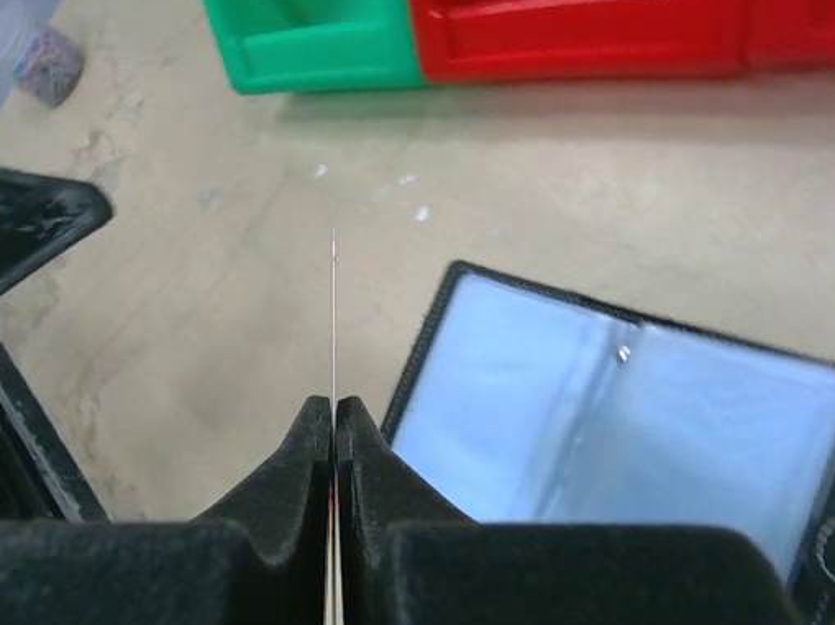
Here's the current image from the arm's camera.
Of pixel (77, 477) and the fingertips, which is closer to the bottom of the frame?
Pixel (77, 477)
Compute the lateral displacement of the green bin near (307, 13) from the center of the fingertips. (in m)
Left by 0.016 m
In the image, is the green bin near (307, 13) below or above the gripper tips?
Above
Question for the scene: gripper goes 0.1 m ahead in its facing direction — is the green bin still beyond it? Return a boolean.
True
